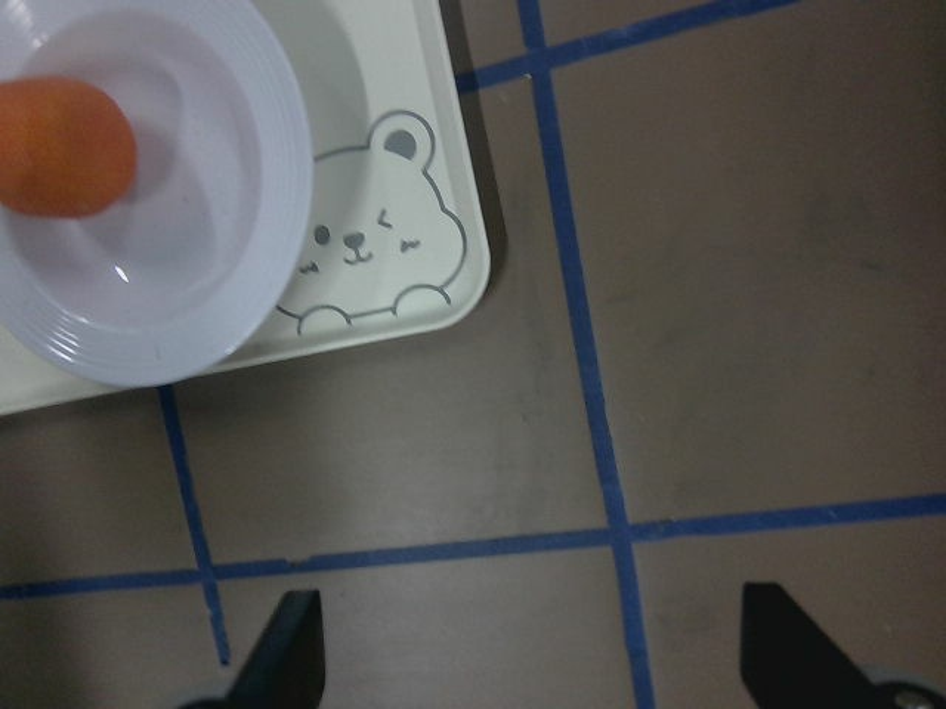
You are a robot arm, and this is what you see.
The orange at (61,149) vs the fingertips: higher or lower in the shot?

higher

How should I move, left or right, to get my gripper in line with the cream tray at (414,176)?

left

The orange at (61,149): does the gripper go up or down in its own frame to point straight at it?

up

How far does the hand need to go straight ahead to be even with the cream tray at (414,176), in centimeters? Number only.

20.8

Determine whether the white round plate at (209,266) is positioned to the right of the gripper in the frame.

no

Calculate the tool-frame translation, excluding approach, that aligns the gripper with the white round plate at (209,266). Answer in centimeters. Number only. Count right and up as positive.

-15.7, 8.1

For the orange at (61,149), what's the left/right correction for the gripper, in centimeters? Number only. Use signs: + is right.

-20.8

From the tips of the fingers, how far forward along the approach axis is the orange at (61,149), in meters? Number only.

0.178

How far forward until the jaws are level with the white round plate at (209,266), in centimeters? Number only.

22.2

